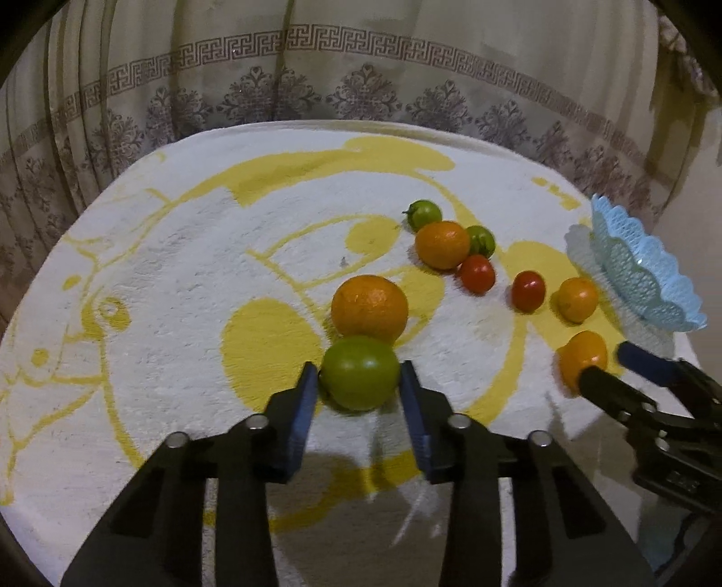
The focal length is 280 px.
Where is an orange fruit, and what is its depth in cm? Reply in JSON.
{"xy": [369, 304], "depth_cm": 12.5}
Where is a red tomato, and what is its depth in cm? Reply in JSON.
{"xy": [477, 274], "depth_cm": 17.4}
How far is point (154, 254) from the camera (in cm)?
16.5
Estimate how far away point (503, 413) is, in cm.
12.8
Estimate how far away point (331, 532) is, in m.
0.085
